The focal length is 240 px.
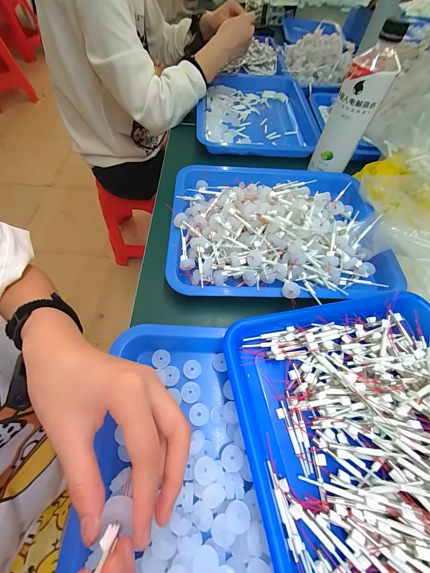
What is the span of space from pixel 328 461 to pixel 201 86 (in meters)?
0.68

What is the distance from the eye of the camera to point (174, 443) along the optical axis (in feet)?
0.52

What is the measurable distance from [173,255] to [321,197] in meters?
0.25

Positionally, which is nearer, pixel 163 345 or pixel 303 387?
pixel 303 387

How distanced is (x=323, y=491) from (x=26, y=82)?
2.90 meters

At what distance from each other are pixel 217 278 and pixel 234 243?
2.19 inches

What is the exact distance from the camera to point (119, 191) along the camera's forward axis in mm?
831

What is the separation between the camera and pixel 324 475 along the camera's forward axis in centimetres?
20.8

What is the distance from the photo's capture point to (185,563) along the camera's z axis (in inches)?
7.56

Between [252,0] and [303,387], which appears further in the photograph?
[252,0]

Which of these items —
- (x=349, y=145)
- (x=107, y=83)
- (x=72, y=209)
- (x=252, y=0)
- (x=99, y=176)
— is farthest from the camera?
(x=72, y=209)

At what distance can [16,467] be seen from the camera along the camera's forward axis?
0.917 feet

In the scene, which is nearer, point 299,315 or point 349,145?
point 299,315

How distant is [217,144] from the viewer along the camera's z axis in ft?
1.55

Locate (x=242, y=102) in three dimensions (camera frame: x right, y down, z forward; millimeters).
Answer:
(73, -481, 616)

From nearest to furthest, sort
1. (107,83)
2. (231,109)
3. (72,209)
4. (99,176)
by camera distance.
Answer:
(107,83)
(231,109)
(99,176)
(72,209)

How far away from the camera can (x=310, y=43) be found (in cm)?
67.7

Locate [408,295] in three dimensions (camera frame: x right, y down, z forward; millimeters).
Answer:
(230, 11, 279)

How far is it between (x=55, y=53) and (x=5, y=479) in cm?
78.0

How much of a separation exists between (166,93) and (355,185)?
1.403 feet

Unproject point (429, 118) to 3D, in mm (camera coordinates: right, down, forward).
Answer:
(253, -198, 276)

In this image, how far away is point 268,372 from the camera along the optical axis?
256 millimetres

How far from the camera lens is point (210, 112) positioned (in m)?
0.57
